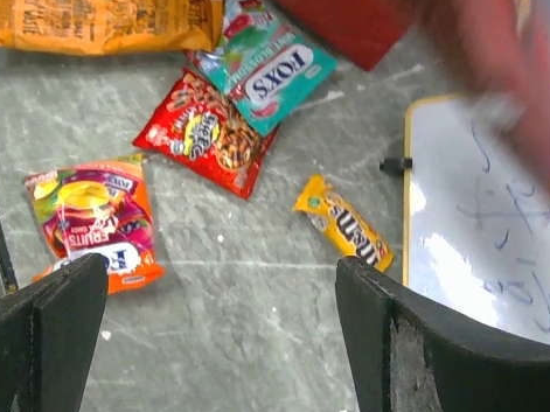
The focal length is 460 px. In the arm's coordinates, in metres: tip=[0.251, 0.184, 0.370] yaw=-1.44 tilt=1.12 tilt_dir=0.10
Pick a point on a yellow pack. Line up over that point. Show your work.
Yellow pack: pixel (332, 216)
Going straight down, the gripper lands at: (215, 302)
Offset right in the picture ~ 0.125 m
Offset up in the picture ~ 0.090 m
Picture right, in the arm's axes = (cos(yaw), sin(yaw)) = (cos(-1.44), sin(-1.44)) = (0.130, -0.991)
Picture up, in the arm's axes = (-sin(yaw), cos(yaw)) = (0.991, 0.130)
Move = offset right * picture right + offset up * picture up = 0.125 * (0.130, -0.991) + 0.090 * (0.991, 0.130) = (0.105, -0.112) m
Goal = tip + move = (0.251, 0.184) + (0.105, -0.112) = (0.356, 0.072) m
Length of the move = sqrt(0.105**2 + (-0.112)**2) = 0.154 m
Lined up before moving (within 0.02 m)? 0.154 >= 0.02, so no
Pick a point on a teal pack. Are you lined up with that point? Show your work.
Teal pack: pixel (262, 65)
Going straight down, the gripper lands at: (215, 302)
Offset right in the picture ~ 0.050 m
Offset up in the picture ~ 0.269 m
Picture right, in the arm's axes = (cos(yaw), sin(yaw)) = (cos(-1.44), sin(-1.44)) = (0.130, -0.991)
Picture up, in the arm's axes = (-sin(yaw), cos(yaw)) = (0.991, 0.130)
Move = offset right * picture right + offset up * picture up = 0.050 * (0.130, -0.991) + 0.269 * (0.991, 0.130) = (0.273, -0.015) m
Goal = tip + move = (0.251, 0.184) + (0.273, -0.015) = (0.524, 0.169) m
Length of the move = sqrt(0.273**2 + (-0.015)**2) = 0.273 m
Lined up (within 0.02 m)? 0.273 >= 0.02, so no
